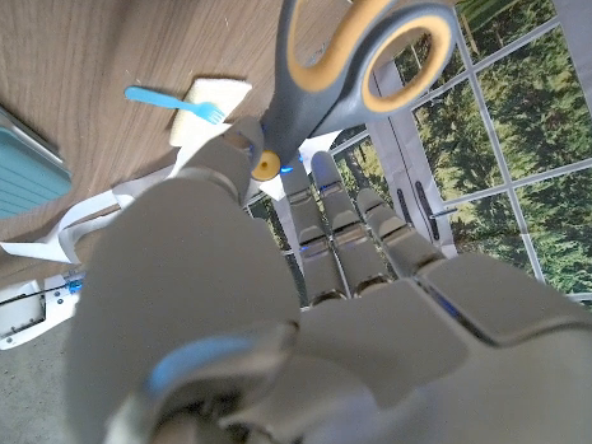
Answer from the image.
What's farther from the viewpoint: pixel column 511, row 146 or pixel column 106, row 144? Use a full sentence.
Answer: Of pixel column 511, row 146 and pixel column 106, row 144, the one sitting further away is pixel column 511, row 146.
Pixel column 409, row 159 is it farther from camera than pixel column 536, row 224? (Y/N)
Answer: Y.
Pixel column 521, row 17 and pixel column 182, row 88: which is further from the camera? Use a full sentence.
Answer: Comparing pixel column 521, row 17 with pixel column 182, row 88, the object at greater depth is pixel column 521, row 17.
